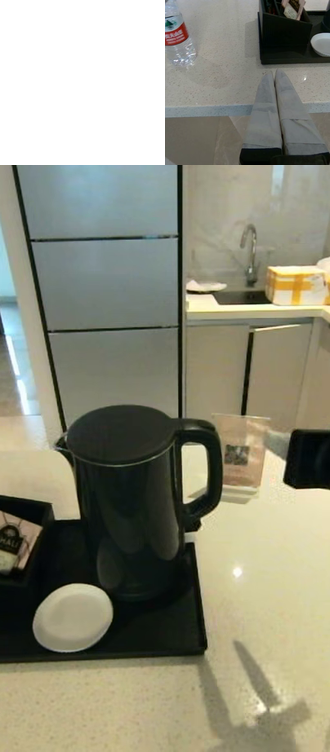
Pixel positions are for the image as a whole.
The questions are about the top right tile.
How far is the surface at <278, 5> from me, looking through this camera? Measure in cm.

40.0cm

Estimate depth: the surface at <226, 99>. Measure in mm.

315mm

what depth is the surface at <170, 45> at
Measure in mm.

329mm

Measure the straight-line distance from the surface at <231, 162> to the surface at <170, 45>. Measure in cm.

93.8cm

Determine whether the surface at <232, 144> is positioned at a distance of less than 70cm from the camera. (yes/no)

no

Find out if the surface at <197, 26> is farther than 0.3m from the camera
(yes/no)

yes

